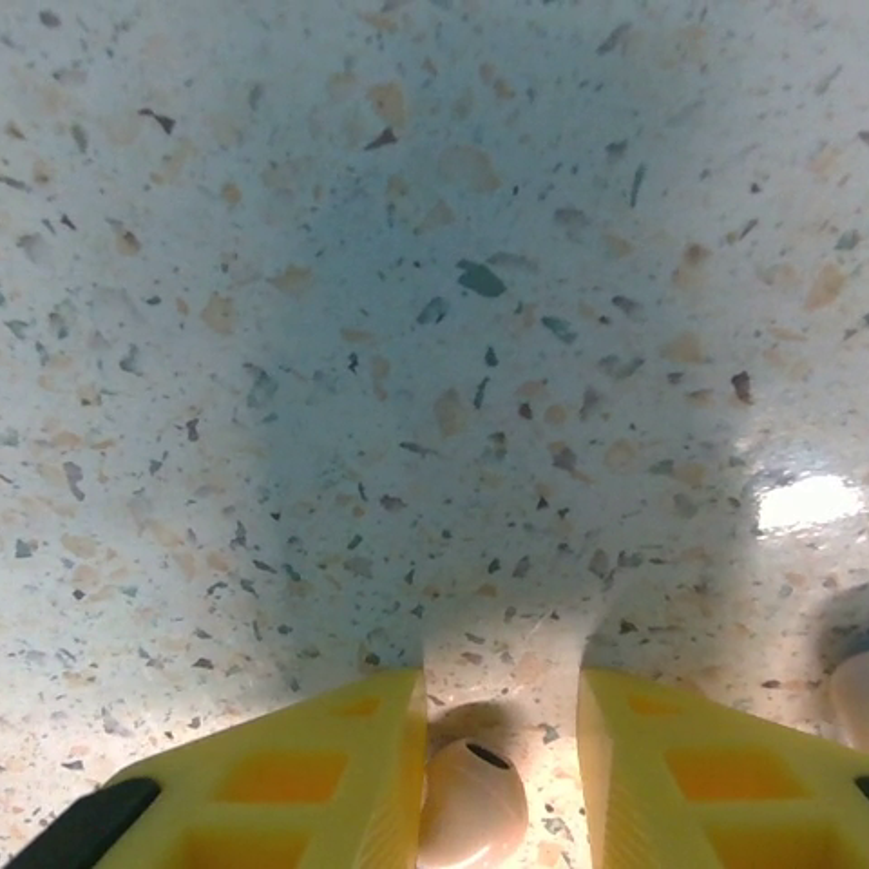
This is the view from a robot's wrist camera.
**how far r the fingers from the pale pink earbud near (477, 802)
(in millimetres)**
12

